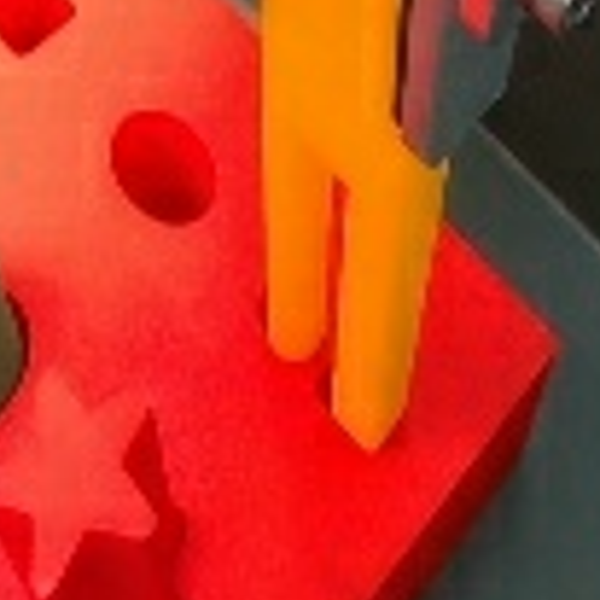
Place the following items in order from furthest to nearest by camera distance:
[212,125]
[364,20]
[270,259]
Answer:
[212,125], [270,259], [364,20]

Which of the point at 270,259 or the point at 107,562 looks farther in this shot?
the point at 270,259

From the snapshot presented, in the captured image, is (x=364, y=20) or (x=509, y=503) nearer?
(x=364, y=20)

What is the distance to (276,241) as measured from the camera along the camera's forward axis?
0.211 m

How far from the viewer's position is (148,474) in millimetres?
190

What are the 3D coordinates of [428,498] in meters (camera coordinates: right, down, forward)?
(0.031, 0.036, 0.229)

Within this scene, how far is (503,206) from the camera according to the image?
324 mm

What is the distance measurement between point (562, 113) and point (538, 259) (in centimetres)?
3.9

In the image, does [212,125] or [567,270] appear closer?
[212,125]

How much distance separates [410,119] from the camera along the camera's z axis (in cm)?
13.8

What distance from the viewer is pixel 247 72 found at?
0.285 metres

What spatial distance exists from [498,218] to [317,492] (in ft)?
0.419

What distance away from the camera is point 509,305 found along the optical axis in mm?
251

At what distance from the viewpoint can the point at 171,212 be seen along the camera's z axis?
0.302 meters

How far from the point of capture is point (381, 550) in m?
0.224

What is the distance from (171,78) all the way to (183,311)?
65 mm

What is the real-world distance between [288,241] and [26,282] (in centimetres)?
8.6

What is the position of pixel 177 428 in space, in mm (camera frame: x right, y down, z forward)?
(-31, 24, 236)

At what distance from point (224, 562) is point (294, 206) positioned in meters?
0.068

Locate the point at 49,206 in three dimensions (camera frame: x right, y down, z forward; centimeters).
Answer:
(-7.3, -2.1, 26.3)

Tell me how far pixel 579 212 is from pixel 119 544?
20.6cm

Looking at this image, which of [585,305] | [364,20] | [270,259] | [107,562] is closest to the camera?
[364,20]

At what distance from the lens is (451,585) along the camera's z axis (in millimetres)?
271
